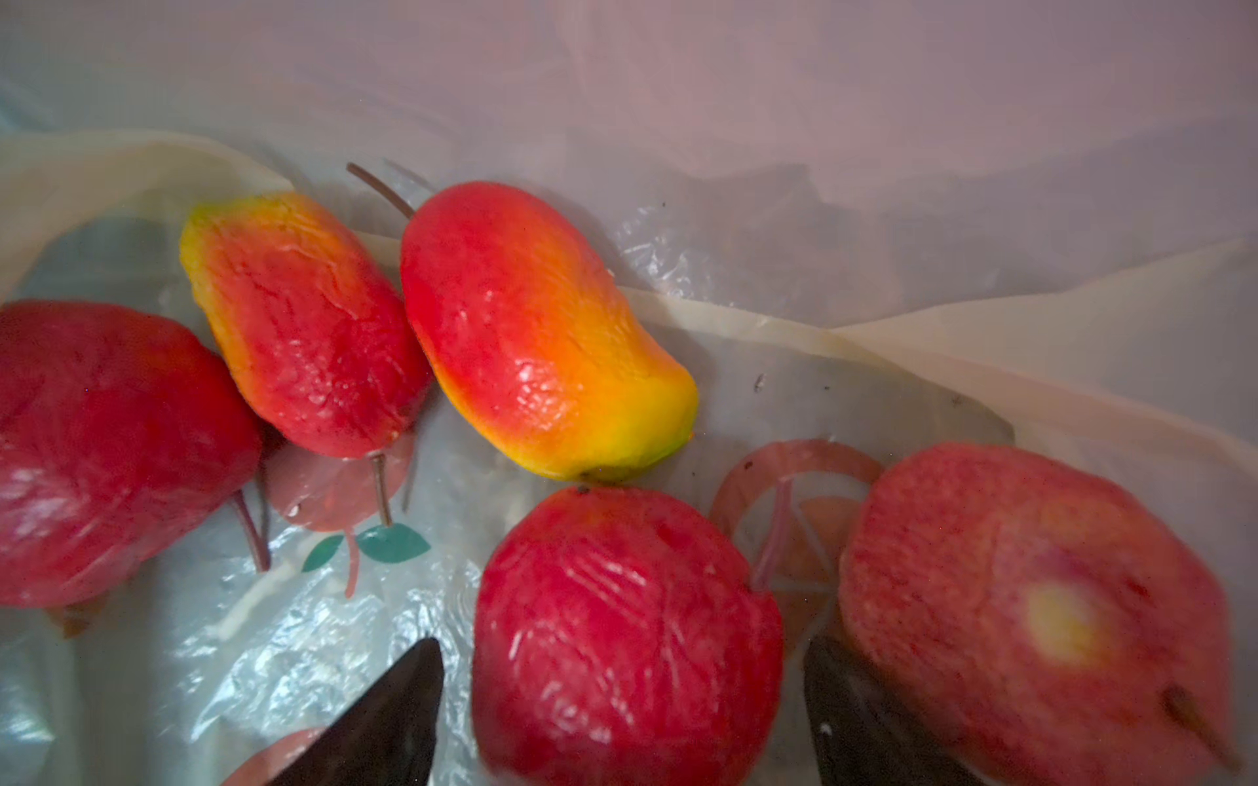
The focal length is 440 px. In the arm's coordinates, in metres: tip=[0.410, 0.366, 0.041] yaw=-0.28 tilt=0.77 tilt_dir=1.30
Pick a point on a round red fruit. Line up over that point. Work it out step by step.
Round red fruit: pixel (627, 599)
Going straight down, the gripper lands at: (626, 654)
Gap right in the image ≈ 0.000 m
Gap up in the image ≈ 0.012 m
Image right, in the arm's axes = (cos(yaw), sin(yaw)) = (cos(-0.28), sin(-0.28)) = (0.961, -0.276)
Image up, in the arm's axes = (-sin(yaw), cos(yaw)) = (0.276, 0.961)
Move = gap right × image right + gap up × image up = 0.000 × (0.961, -0.276) + 0.012 × (0.276, 0.961) = (0.003, 0.012) m
New position = tip + move = (0.410, 0.366) + (0.003, 0.012) = (0.413, 0.378) m
Distance to move = √(0.003² + 0.012²) = 0.012 m
Lined up already (within 0.02 m)? 0.012 < 0.02, so yes
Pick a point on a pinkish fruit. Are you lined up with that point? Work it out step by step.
Pinkish fruit: pixel (1027, 612)
Going straight down, the gripper lands at: (626, 654)
Gap right in the image ≈ 0.068 m
Gap up in the image ≈ 0.011 m
Image right, in the arm's axes = (cos(yaw), sin(yaw)) = (cos(-0.28), sin(-0.28)) = (0.961, -0.276)
Image up, in the arm's axes = (-sin(yaw), cos(yaw)) = (0.276, 0.961)
Move = gap right × image right + gap up × image up = 0.068 × (0.961, -0.276) + 0.011 × (0.276, 0.961) = (0.068, -0.008) m
New position = tip + move = (0.410, 0.366) + (0.068, -0.008) = (0.478, 0.358) m
Distance to move = √(0.068² + (-0.008)²) = 0.068 m
Lined up (within 0.02 m)? 0.068 ≥ 0.02, so no
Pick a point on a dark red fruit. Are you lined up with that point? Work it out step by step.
Dark red fruit: pixel (116, 448)
Going straight down, the gripper lands at: (626, 654)
Gap right in the image ≈ -0.104 m
Gap up in the image ≈ 0.038 m
Image right, in the arm's axes = (cos(yaw), sin(yaw)) = (cos(-0.28), sin(-0.28)) = (0.961, -0.276)
Image up, in the arm's axes = (-sin(yaw), cos(yaw)) = (0.276, 0.961)
Move = gap right × image right + gap up × image up = -0.104 × (0.961, -0.276) + 0.038 × (0.276, 0.961) = (-0.089, 0.065) m
New position = tip + move = (0.410, 0.366) + (-0.089, 0.065) = (0.321, 0.431) m
Distance to move = √((-0.089)² + 0.065²) = 0.110 m
Lined up (within 0.02 m)? 0.110 ≥ 0.02, so no
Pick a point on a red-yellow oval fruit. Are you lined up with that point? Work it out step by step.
Red-yellow oval fruit: pixel (307, 327)
Going straight down, the gripper lands at: (626, 654)
Gap right in the image ≈ -0.073 m
Gap up in the image ≈ 0.064 m
Image right, in the arm's axes = (cos(yaw), sin(yaw)) = (cos(-0.28), sin(-0.28)) = (0.961, -0.276)
Image up, in the arm's axes = (-sin(yaw), cos(yaw)) = (0.276, 0.961)
Move = gap right × image right + gap up × image up = -0.073 × (0.961, -0.276) + 0.064 × (0.276, 0.961) = (-0.052, 0.082) m
New position = tip + move = (0.410, 0.366) + (-0.052, 0.082) = (0.358, 0.448) m
Distance to move = √((-0.052)² + 0.082²) = 0.097 m
Lined up (within 0.02 m)? 0.097 ≥ 0.02, so no
